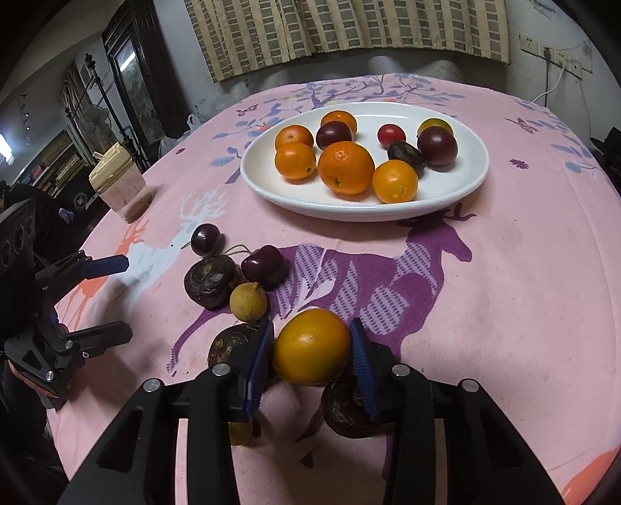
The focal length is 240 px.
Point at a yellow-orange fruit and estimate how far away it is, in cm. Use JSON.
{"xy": [310, 351], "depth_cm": 9.8}
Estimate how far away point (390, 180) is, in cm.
15.3
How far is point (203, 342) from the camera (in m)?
0.148
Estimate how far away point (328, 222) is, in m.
0.186
